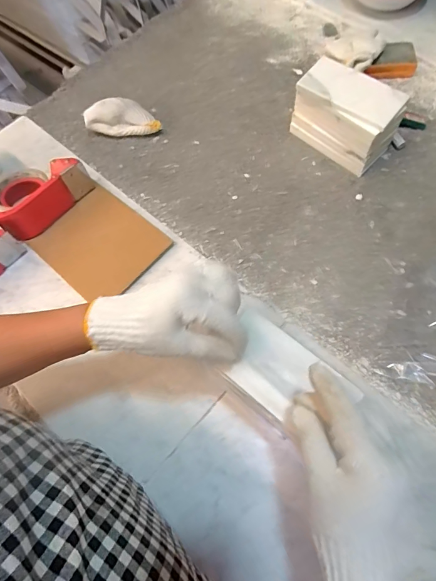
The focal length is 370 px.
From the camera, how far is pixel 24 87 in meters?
1.350

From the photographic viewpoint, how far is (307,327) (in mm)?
506

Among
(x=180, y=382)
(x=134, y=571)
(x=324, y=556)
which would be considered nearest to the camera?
(x=134, y=571)

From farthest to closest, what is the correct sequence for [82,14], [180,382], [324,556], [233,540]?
[82,14] → [180,382] → [233,540] → [324,556]

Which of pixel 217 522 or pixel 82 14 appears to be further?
pixel 82 14

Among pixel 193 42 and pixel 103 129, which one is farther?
pixel 193 42

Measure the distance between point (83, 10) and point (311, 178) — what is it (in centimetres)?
141.5

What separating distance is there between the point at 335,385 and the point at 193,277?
0.509 ft

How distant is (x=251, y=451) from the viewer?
1.436ft

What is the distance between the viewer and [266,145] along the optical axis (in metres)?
0.637

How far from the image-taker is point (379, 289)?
0.526m

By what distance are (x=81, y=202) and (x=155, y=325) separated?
1.184 ft

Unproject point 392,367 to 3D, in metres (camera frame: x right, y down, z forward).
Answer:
(0.226, 0.100, 0.475)

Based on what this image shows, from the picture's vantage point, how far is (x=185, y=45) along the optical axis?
2.396ft

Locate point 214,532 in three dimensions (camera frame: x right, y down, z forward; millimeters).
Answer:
(-4, 270, 409)

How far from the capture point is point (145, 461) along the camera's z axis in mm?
439

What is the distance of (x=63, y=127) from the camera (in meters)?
0.683

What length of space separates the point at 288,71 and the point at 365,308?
0.498m

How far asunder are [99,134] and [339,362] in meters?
0.553

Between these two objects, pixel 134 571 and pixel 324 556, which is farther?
pixel 324 556

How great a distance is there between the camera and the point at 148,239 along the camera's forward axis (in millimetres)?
573

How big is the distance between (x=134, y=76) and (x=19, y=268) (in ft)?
1.444

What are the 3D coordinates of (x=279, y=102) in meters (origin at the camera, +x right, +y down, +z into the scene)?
(0.114, -0.349, 0.681)
